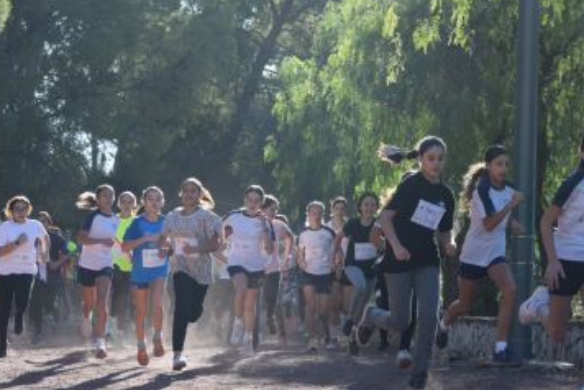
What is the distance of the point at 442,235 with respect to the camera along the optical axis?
1256cm

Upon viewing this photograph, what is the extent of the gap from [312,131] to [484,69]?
1777 cm

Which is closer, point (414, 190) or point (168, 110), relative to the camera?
point (414, 190)

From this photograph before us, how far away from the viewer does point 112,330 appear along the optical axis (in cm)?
2127

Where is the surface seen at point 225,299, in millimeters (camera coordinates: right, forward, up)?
(-958, 23853, -1502)

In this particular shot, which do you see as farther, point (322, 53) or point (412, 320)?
point (322, 53)

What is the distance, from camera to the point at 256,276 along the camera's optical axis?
18555 mm

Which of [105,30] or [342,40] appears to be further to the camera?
[105,30]

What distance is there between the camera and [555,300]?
11.3 meters

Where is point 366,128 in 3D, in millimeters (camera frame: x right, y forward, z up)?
(1097, 24461, 976)

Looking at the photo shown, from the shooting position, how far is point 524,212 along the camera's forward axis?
611 inches

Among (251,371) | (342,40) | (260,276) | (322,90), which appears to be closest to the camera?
(251,371)

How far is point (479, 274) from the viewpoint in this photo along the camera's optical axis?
1421 centimetres

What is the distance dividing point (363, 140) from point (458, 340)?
797cm

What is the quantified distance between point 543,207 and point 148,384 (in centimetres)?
989

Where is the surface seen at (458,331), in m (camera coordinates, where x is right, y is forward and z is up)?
(1.76, 17.59, -1.45)

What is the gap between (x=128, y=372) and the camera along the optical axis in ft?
49.5

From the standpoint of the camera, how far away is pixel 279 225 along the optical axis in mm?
20096

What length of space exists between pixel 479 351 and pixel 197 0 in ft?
106

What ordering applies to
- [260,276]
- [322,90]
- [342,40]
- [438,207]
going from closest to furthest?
[438,207], [260,276], [342,40], [322,90]

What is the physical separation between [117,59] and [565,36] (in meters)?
26.2

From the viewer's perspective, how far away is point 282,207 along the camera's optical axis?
138ft

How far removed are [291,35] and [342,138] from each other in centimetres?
2718
